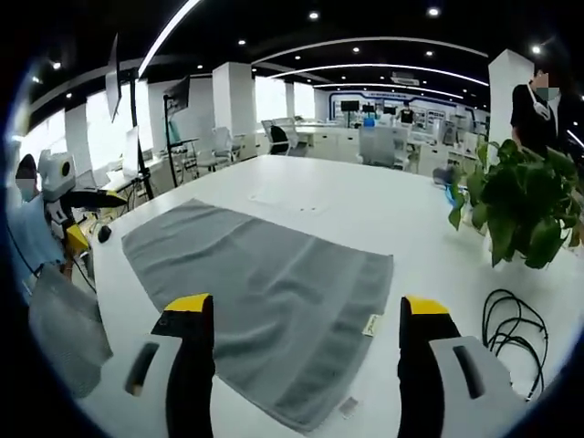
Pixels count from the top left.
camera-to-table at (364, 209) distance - 21.3 inches
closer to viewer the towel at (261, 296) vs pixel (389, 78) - the towel at (261, 296)
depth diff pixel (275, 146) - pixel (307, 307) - 90.0 inches
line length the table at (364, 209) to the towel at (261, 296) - 15.1 inches
